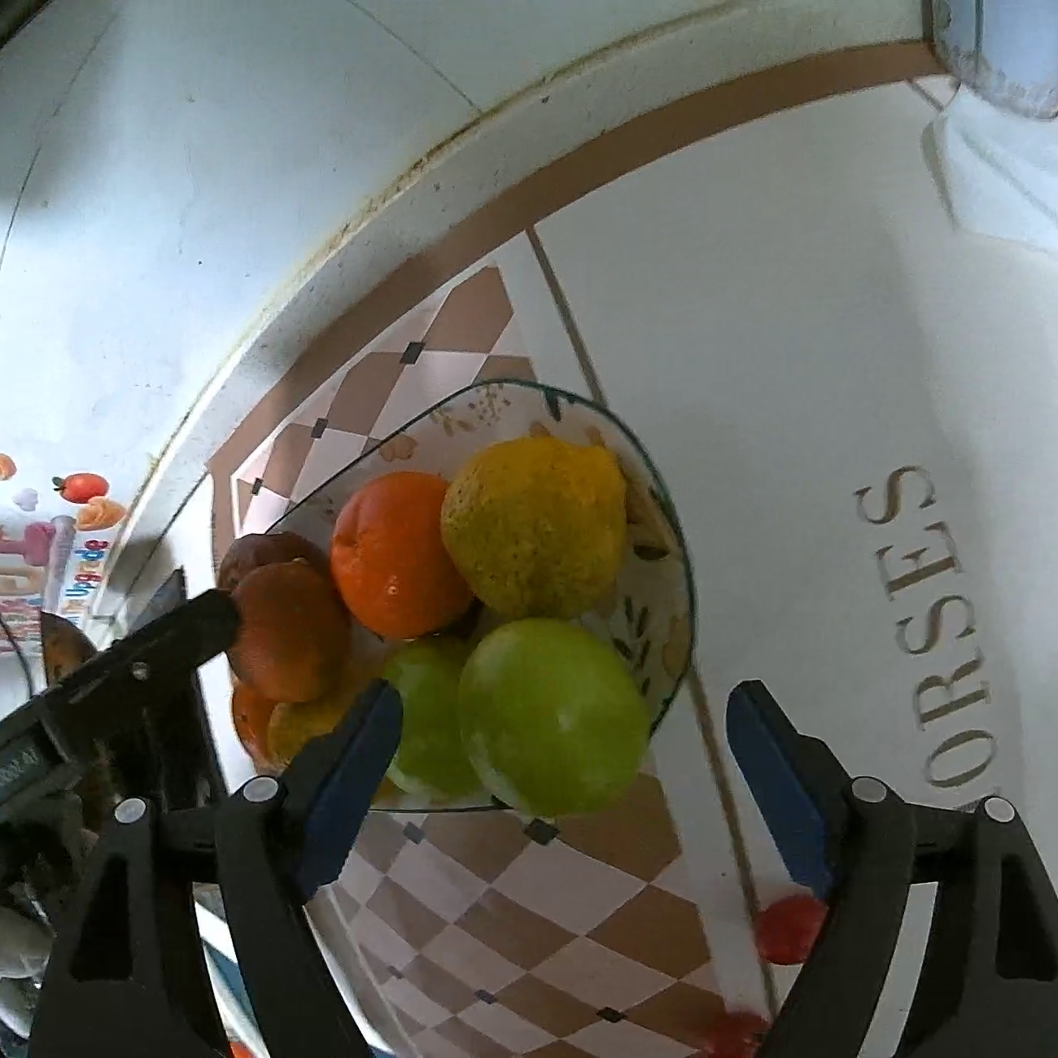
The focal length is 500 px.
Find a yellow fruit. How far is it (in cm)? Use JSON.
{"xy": [531, 519], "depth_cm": 13.1}
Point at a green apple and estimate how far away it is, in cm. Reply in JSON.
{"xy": [554, 710], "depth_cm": 11.7}
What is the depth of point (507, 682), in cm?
12.1
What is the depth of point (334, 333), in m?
0.276
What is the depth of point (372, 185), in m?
0.197
